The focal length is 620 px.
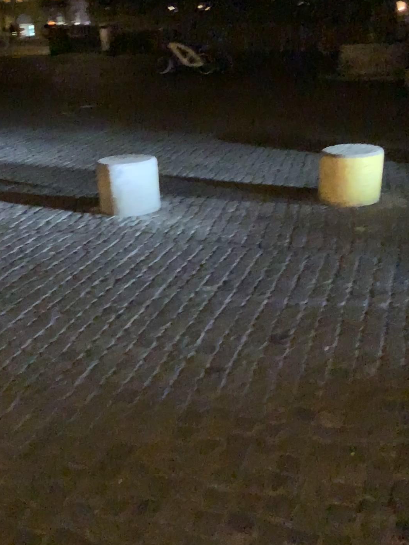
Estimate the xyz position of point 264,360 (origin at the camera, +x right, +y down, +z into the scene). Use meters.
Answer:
(0.27, 0.40, 2.78)

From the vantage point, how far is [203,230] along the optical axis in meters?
4.73

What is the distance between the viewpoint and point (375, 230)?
183 inches

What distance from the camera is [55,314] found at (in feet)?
10.8

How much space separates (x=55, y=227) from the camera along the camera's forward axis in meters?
4.89

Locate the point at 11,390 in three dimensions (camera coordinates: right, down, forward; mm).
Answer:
(-818, 499, 2602)

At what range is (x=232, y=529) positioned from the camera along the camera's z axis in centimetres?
185

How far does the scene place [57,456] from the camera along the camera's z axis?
219 cm

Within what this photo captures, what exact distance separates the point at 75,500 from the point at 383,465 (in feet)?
3.41

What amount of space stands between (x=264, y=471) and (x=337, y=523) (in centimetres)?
31

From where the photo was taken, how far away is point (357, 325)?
3.07m

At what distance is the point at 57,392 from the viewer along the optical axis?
2573 mm

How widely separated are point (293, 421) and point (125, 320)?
1.19 metres

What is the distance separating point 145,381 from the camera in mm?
2642

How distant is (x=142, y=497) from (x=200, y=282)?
1.82m

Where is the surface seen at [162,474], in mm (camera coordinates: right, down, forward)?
(-142, 689, 2091)
